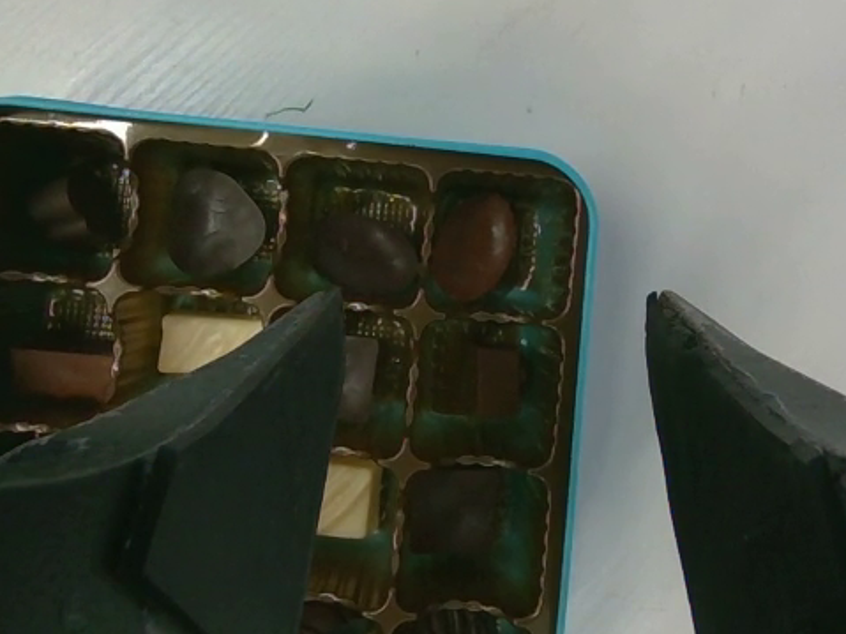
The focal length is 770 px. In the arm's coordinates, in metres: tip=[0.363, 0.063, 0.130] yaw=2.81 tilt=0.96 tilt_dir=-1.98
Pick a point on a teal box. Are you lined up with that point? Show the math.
Teal box: pixel (50, 278)
Where the gripper would land, going straight down: (466, 294)
Error right in the image ≈ -0.117 m
Error up in the image ≈ 0.004 m
Image right, in the arm's axes = (cos(yaw), sin(yaw)) = (cos(2.81), sin(2.81)) = (-0.946, 0.326)
Image up, in the arm's axes = (-sin(yaw), cos(yaw)) = (-0.326, -0.946)
Move = error right × image right + error up × image up = -0.117 × (-0.946, 0.326) + 0.004 × (-0.326, -0.946) = (0.109, -0.042) m
Target = tip + move = (0.363, 0.063) + (0.109, -0.042) = (0.472, 0.021) m
Length of the move = √(0.109² + (-0.042)²) = 0.117 m
Lined up (within 0.02 m)? 0.117 ≥ 0.02, so no
